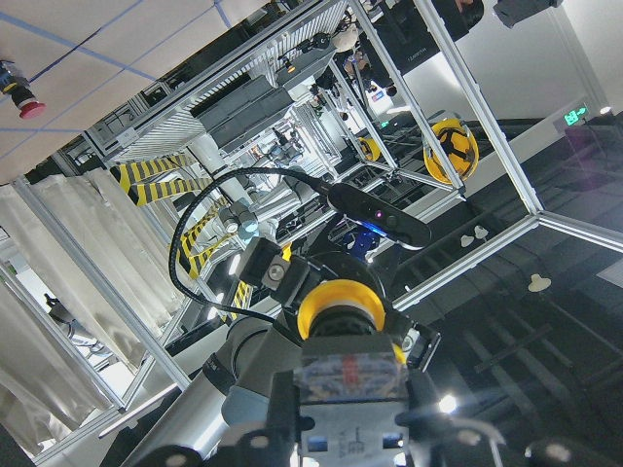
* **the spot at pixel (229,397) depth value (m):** 0.4
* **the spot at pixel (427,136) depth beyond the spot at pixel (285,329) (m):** 1.4
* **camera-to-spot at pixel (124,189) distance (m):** 1.9
